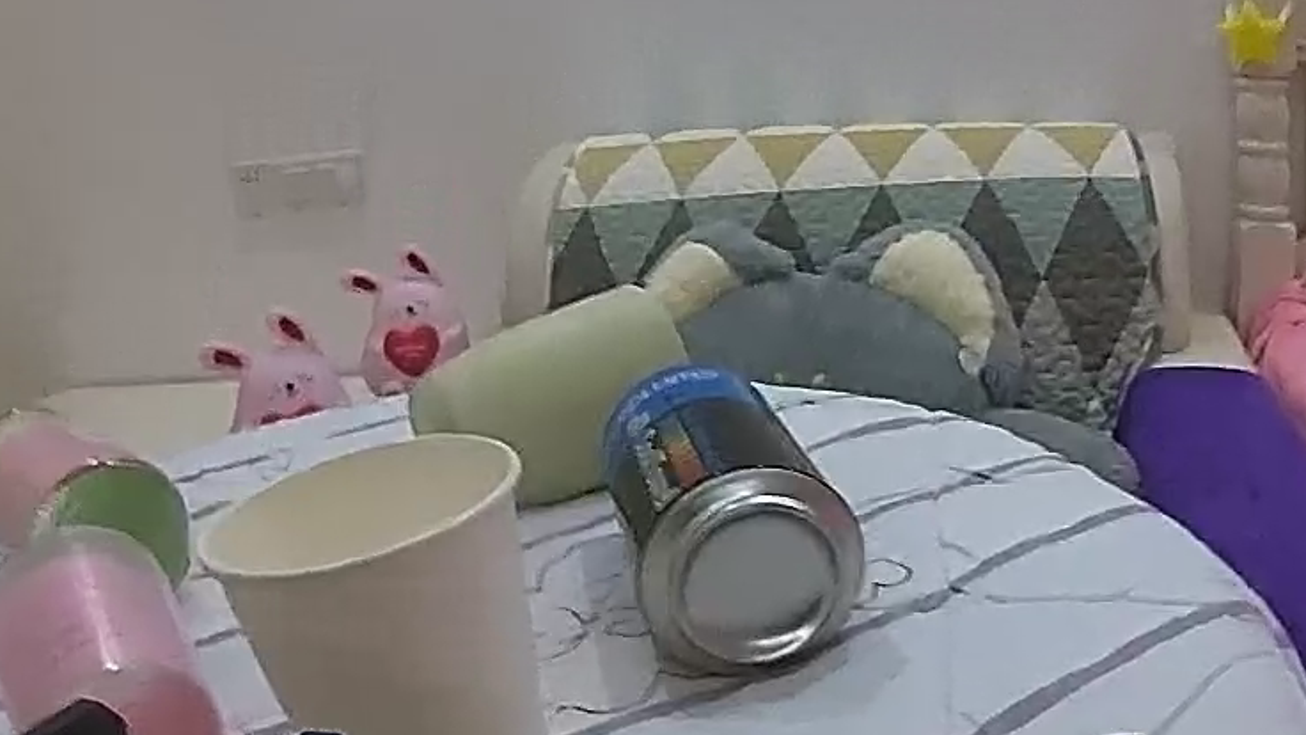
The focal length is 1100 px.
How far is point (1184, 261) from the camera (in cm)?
105.2
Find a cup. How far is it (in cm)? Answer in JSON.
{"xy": [398, 655], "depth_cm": 20.8}
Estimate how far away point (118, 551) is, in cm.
27.6
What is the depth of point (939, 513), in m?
0.394
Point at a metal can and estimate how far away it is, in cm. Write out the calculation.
Pixel: (730, 537)
Endpoints: (629, 547), (830, 484)
Span in pixels = √((830 - 629)² + (547 - 484)²) = 211 px
Real span ≈ 5.8 cm
Depth = focal length · real span / span in pixels = 1100 · 5.8 / 211 = 30.2 cm
